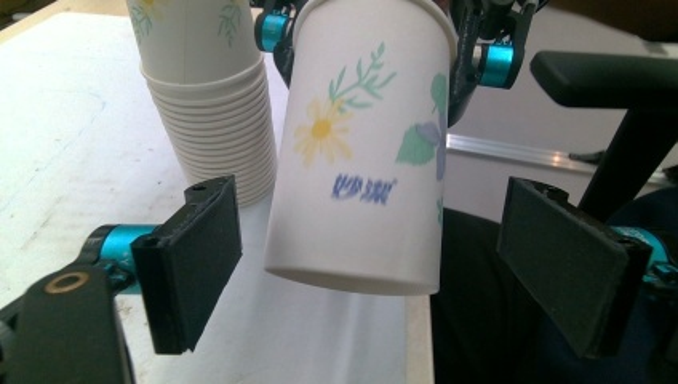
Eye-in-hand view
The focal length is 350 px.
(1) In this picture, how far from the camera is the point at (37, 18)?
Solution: 49.3 cm
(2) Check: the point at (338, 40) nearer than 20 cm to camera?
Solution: yep
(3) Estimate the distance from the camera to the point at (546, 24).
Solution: 186.5 cm
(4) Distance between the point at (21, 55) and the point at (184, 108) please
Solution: 38.0 cm
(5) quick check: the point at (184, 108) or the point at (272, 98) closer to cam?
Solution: the point at (184, 108)
